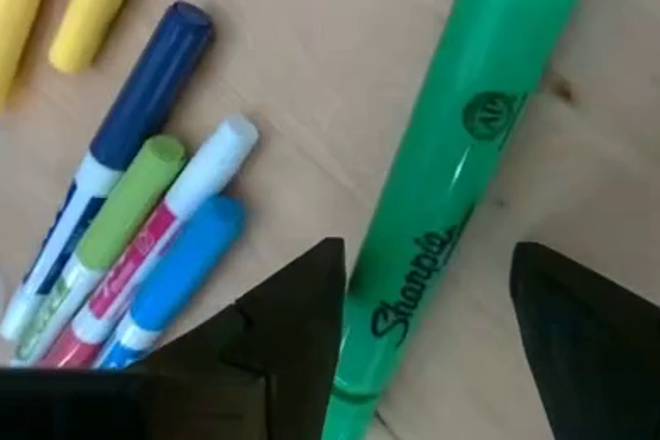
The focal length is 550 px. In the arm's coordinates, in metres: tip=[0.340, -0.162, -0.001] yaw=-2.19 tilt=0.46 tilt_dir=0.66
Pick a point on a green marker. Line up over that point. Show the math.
Green marker: at (456, 181)
Going straight down, the gripper lands at: (434, 264)
Offset right in the picture ≈ 0.008 m
Offset up in the picture ≈ 0.020 m
Picture right, in the arm's axes = (cos(yaw), sin(yaw)) = (cos(-2.19), sin(-2.19)) = (-0.580, -0.814)
Picture up, in the arm's axes = (-sin(yaw), cos(yaw)) = (0.814, -0.580)
Move = offset right * picture right + offset up * picture up = 0.008 * (-0.580, -0.814) + 0.020 * (0.814, -0.580) = (0.012, -0.018) m
New position = tip + move = (0.340, -0.162) + (0.012, -0.018) = (0.352, -0.180) m
Length of the move = sqrt(0.012^2 + (-0.018)^2) = 0.022 m
Lined up before moving (within 0.02 m)? 0.022 >= 0.02, so no
